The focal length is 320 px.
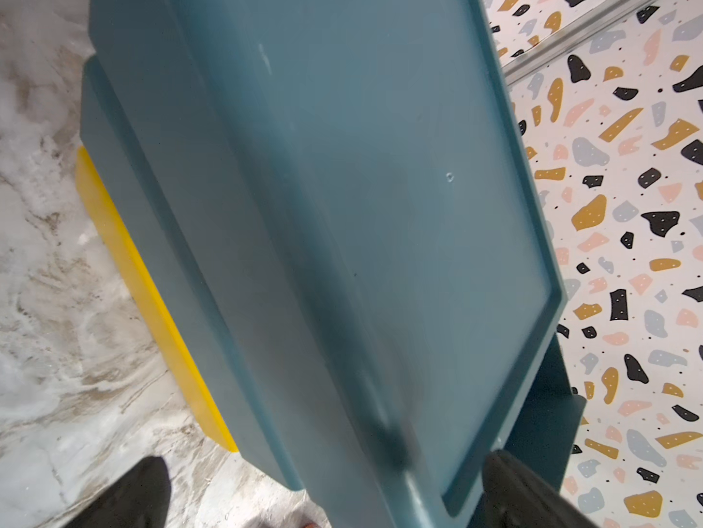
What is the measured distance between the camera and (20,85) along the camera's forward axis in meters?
0.213

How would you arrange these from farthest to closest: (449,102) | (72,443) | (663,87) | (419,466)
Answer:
(663,87) > (72,443) > (449,102) > (419,466)

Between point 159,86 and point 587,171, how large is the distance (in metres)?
0.707

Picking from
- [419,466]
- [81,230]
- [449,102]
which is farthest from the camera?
[81,230]

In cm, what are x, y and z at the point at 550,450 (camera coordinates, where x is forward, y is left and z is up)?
(20.6, -12.2, -10.9)

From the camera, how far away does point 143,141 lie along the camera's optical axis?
0.114m

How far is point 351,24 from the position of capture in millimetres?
111

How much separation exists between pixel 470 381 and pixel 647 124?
0.642m

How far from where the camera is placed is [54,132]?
8.72 inches

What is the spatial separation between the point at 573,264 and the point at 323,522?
597mm

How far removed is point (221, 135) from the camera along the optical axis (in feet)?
0.270

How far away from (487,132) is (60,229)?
28.0 cm

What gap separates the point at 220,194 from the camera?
3.67 inches

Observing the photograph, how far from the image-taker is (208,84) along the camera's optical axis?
0.079 meters

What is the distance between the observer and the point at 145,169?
0.414 feet

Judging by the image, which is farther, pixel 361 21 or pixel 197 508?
pixel 197 508

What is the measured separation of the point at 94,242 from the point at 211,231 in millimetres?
187

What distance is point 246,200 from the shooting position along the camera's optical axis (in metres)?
0.086

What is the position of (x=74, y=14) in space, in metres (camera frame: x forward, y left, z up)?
(0.244, 0.214, 0.180)

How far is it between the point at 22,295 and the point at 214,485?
19.4 centimetres

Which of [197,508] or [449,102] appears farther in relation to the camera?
[197,508]

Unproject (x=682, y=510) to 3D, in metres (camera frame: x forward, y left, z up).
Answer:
(0.564, -0.549, -0.385)
